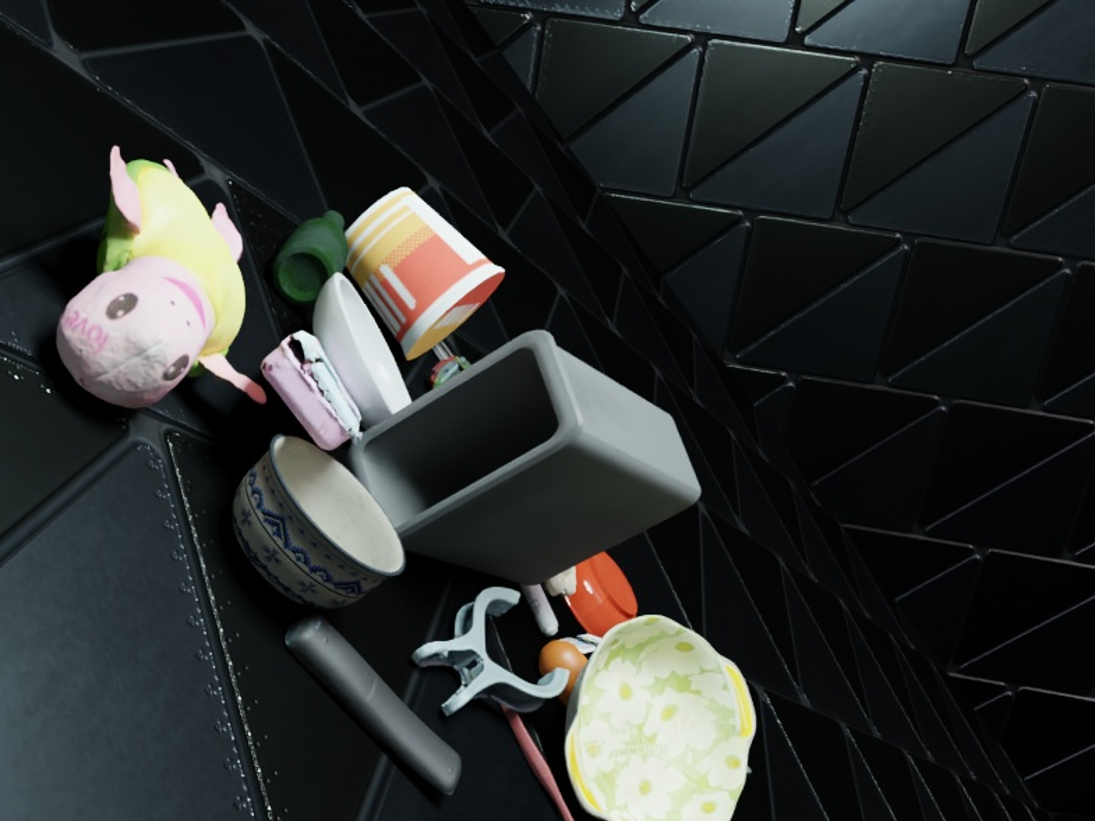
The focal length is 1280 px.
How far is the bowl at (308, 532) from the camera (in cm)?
80.8
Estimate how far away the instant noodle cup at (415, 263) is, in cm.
122.6
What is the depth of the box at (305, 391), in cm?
88.9
